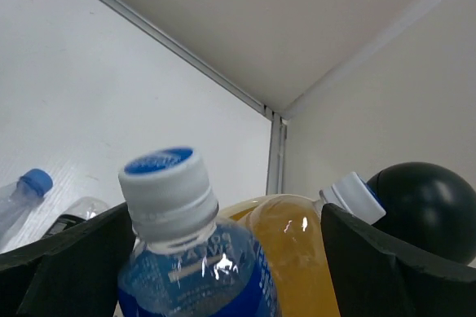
the depth move for the orange bottle located at (284,222) to reach the blue-capped bottle located at (199,301), relative to the camera, is closer
Since the blue-capped bottle located at (199,301) won't move, the orange bottle located at (284,222) must go to the left in the image to meet it.
